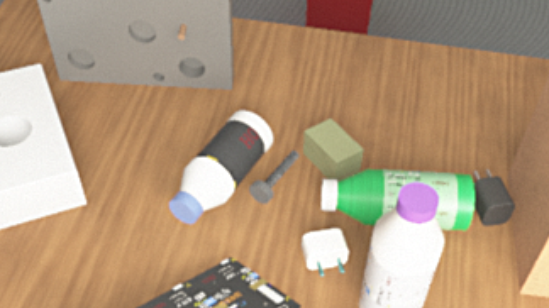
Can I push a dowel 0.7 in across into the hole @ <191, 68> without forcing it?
Yes.
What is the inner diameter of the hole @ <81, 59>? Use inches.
1.2
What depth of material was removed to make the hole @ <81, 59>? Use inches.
0.4
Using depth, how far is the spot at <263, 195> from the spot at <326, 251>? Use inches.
3.7
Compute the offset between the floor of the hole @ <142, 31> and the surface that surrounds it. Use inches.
0.3
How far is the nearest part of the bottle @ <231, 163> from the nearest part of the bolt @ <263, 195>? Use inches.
0.4
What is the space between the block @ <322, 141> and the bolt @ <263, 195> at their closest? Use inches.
0.5
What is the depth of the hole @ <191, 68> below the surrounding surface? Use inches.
0.7
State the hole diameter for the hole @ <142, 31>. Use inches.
1.2
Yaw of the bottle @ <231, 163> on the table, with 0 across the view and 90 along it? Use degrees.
60
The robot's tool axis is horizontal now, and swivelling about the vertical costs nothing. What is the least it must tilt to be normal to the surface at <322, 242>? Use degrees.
89
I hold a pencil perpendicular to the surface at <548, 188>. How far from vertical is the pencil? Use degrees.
90
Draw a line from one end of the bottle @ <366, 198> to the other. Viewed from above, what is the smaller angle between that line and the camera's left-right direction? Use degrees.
3
